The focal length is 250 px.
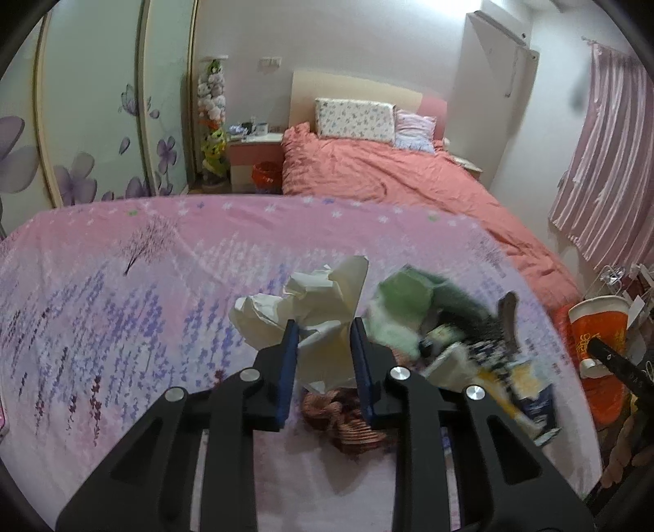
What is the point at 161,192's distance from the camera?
133.1cm

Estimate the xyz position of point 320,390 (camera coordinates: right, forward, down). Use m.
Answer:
(-0.003, 0.116, 0.062)

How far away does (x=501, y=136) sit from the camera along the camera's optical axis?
6.888 feet

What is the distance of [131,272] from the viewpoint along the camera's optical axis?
23.9cm

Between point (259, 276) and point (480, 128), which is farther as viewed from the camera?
point (480, 128)

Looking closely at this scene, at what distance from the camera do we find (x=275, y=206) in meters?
0.388

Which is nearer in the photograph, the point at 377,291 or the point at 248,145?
the point at 377,291

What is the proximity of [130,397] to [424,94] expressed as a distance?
2.529m

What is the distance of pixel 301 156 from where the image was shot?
1318mm

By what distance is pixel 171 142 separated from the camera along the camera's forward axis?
53.30 inches

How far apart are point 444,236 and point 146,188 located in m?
1.528

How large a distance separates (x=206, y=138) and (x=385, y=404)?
212.4 centimetres

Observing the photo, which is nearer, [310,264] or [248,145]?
[310,264]

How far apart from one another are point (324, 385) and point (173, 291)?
0.665 feet

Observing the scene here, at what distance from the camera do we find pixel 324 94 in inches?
64.80

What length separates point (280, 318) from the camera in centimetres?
13.4

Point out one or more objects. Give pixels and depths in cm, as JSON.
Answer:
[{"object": "checked brown rag", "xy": [348, 413], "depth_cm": 14.1}, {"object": "crumpled white paper", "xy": [315, 303], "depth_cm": 12.6}, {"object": "pink flowered cloth", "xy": [123, 295], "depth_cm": 21.3}]

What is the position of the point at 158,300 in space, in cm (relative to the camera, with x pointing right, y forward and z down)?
(-17.6, 22.0, 3.6)
